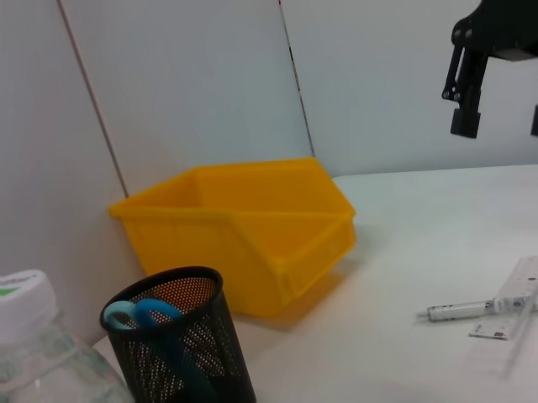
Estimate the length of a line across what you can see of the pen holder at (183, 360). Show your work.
Physical span ≈ 7.7 cm
Edge pixels: (118, 362), (234, 329)
Span in pixels = √((234 - 118)² + (362 - 329)²) = 121 px
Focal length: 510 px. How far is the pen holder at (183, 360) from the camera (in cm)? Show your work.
Depth = focal length · physical span / span in pixels = 510 · 7.7 / 121 = 32.5 cm
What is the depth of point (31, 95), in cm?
49.1
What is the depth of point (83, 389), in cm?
21.6
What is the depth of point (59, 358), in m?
0.21
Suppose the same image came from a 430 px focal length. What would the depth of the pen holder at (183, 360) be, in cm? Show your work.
Depth = focal length · physical span / span in pixels = 430 · 7.7 / 121 = 27.4 cm
